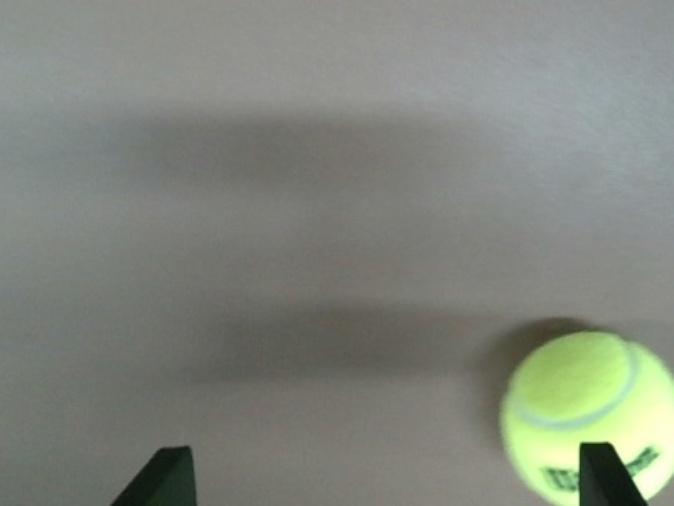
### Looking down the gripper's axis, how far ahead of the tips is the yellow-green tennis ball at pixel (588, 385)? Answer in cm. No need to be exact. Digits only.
7

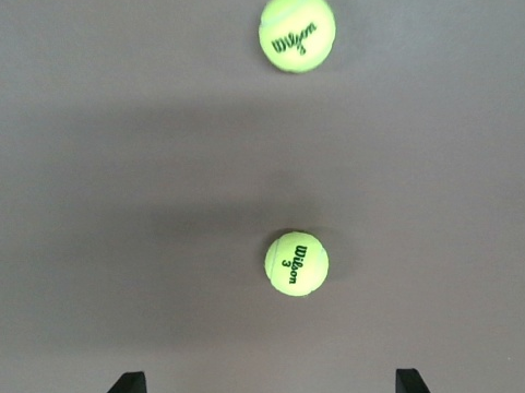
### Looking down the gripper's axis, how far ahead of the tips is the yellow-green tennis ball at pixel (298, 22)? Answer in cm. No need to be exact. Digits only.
21

